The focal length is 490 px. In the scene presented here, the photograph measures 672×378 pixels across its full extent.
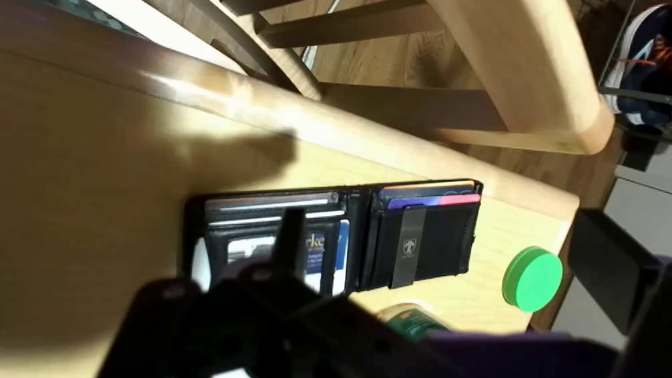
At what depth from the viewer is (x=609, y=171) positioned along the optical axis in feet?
6.401

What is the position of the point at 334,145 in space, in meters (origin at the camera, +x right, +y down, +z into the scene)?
(-0.001, -0.029, 0.321)

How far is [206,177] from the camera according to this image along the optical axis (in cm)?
28.8

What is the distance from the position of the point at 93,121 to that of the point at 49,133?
20 millimetres

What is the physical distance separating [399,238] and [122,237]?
7.44 inches

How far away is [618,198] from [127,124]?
6.885 feet

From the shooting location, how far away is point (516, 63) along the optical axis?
272 millimetres

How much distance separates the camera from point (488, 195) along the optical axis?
40.9 cm

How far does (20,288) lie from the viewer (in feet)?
0.851

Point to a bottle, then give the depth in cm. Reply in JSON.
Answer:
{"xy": [415, 324], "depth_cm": 38.4}

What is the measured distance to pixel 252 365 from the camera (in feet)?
0.386

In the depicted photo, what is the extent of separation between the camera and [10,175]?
24.0cm

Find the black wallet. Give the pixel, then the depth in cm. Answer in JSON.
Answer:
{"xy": [442, 242], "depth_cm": 38.8}

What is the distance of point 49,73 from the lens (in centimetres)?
23.3

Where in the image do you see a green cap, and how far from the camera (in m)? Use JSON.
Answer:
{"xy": [532, 279], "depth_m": 0.451}

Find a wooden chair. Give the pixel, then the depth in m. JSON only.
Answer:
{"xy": [502, 29], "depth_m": 0.255}

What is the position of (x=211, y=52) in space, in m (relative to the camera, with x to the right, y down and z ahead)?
(-0.148, -0.163, 0.581)

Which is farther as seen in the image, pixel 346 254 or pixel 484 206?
pixel 484 206

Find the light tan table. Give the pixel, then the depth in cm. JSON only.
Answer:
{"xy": [515, 212], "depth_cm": 43.1}

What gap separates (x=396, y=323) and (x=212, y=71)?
0.233 meters

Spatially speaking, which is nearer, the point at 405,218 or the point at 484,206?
the point at 405,218

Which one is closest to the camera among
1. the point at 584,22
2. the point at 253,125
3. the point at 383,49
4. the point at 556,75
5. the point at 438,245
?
the point at 556,75
